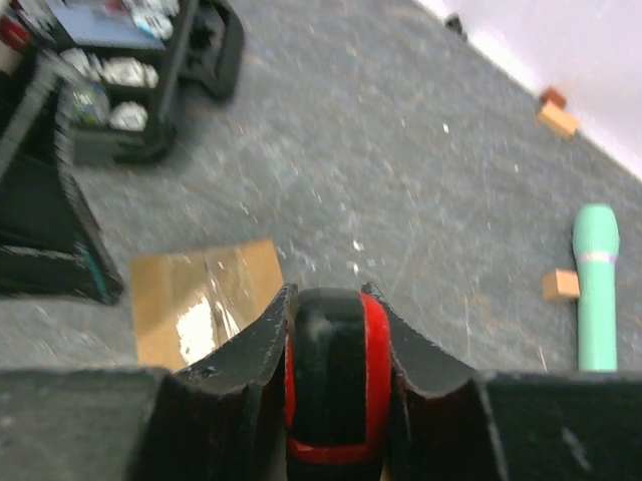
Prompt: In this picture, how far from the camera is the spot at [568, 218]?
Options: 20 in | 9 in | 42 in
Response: 20 in

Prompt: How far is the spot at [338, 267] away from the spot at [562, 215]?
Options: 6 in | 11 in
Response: 11 in

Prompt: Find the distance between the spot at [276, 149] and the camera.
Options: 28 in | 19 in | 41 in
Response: 19 in

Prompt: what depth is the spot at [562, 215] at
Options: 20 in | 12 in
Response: 20 in

